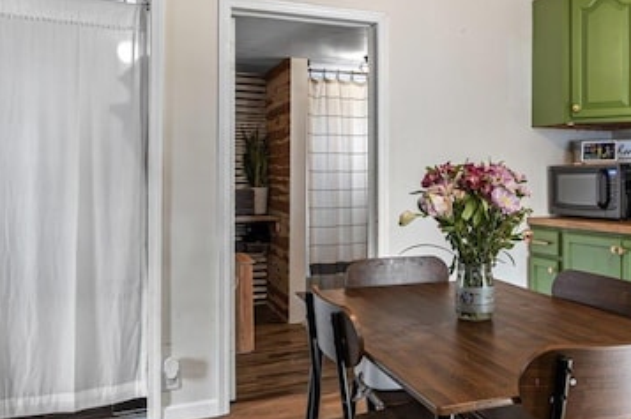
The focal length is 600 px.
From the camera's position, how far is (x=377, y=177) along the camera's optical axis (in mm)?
3287

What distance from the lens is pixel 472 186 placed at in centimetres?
165

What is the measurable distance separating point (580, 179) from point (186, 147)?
2106 millimetres

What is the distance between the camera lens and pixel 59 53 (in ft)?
9.34

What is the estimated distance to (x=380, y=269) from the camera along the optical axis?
2259 mm

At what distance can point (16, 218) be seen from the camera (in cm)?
283

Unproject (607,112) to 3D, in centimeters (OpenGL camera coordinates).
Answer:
(160, 53, -307)

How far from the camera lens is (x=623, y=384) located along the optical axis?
1052mm

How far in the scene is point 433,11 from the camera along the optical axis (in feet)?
10.8

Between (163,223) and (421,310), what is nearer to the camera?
(421,310)

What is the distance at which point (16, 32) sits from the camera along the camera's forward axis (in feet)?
9.17

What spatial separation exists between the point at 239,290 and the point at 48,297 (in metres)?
1.50

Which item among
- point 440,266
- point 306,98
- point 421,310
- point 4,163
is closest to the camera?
point 421,310

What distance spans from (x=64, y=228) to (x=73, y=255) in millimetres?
128

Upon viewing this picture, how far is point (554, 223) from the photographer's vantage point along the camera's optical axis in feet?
10.5

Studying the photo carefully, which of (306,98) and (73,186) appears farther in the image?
(306,98)

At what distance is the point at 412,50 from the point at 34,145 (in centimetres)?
193

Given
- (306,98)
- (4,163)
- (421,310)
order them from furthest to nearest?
(306,98), (4,163), (421,310)

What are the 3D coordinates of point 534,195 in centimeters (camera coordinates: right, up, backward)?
(135, 9, -352)

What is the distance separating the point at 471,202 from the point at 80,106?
2.00m

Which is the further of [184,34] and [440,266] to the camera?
[184,34]

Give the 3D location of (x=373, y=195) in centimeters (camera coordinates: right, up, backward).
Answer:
(33, 8, -332)

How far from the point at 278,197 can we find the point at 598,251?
291 cm
